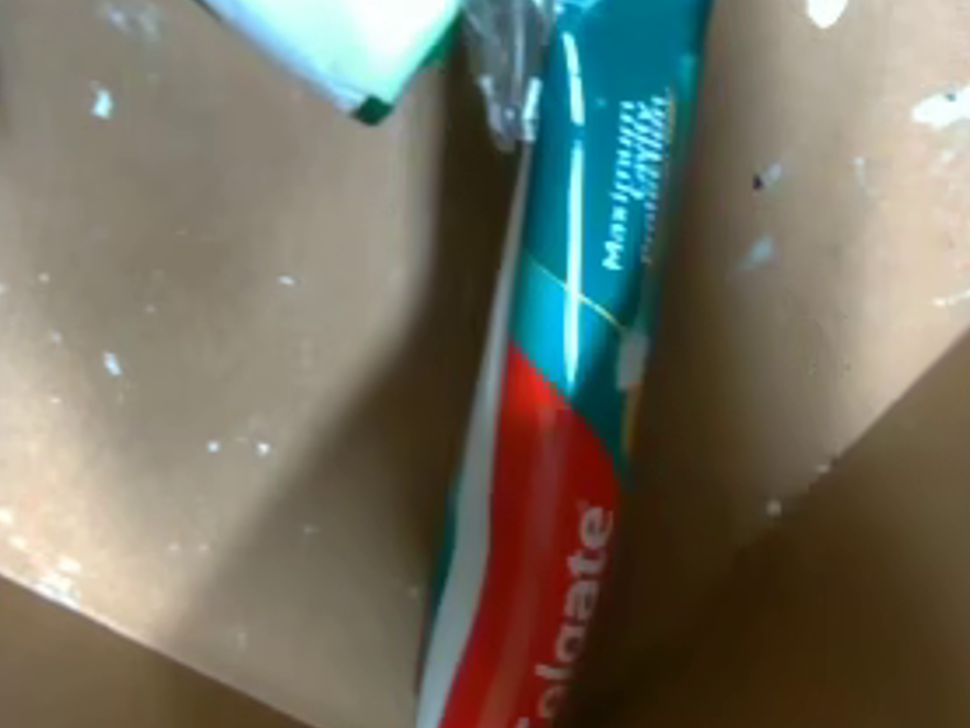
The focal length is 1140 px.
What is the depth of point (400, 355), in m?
0.164
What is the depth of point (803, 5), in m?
0.144
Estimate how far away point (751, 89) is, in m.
0.149
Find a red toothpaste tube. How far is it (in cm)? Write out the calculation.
Location: (576, 313)
Opposite edges: (482, 377), (636, 409)
Size in pixels = √((636 − 482)² + (409 − 377)²) = 157 px
Actual size ≈ 2.0 cm
Depth = focal length × actual size ÷ size in pixels = 1140 × 2.0 ÷ 157 = 14.5 cm
